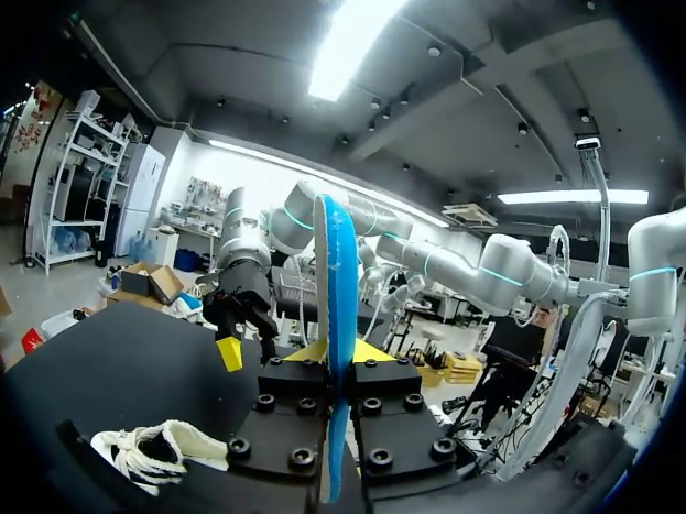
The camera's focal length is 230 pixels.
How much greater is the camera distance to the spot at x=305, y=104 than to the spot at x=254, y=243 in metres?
2.89
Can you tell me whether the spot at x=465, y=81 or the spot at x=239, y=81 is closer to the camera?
spot at x=465, y=81
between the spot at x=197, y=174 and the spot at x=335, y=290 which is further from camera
spot at x=197, y=174
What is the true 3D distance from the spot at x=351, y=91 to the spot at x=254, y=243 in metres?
3.36
